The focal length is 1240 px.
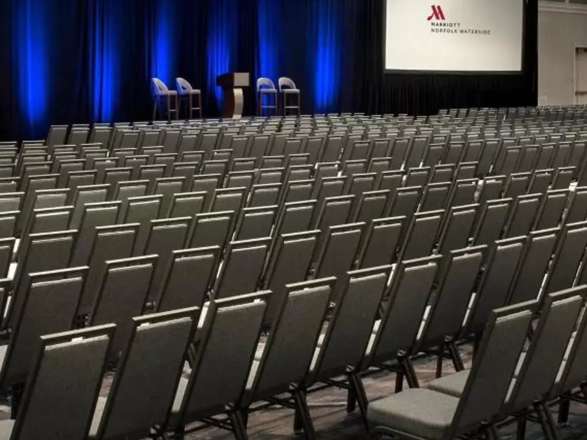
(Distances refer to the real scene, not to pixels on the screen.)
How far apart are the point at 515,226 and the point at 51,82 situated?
1399cm

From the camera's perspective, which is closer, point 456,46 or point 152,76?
point 152,76

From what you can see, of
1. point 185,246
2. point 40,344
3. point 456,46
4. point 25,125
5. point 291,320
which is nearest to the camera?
point 40,344

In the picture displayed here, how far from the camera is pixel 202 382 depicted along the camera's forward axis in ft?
14.4

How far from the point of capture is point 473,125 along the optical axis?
1910cm

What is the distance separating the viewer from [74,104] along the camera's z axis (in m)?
21.1

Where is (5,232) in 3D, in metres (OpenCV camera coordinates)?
(-1.64, 0.07, 7.05)

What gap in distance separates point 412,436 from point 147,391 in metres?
0.94

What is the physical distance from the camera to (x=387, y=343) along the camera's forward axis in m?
5.29

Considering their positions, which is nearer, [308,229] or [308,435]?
[308,435]

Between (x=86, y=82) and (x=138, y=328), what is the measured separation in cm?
1782

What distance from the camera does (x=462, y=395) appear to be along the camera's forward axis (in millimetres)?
4243

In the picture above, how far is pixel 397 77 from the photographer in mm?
27779

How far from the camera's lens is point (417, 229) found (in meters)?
7.05

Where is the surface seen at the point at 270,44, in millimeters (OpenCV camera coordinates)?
(-475, -3663, 25585)

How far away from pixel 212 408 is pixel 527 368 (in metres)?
1.15

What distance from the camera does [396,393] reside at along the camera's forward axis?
188 inches

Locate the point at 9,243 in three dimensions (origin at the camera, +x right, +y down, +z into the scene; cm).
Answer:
(-135, 11, 588)

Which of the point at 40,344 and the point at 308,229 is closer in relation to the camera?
the point at 40,344

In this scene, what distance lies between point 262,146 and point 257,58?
36.6 ft

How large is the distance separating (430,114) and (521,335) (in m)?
24.6

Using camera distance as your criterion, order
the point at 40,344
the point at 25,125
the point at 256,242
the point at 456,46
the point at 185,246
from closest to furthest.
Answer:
the point at 40,344, the point at 256,242, the point at 185,246, the point at 25,125, the point at 456,46

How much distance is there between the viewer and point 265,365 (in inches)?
183
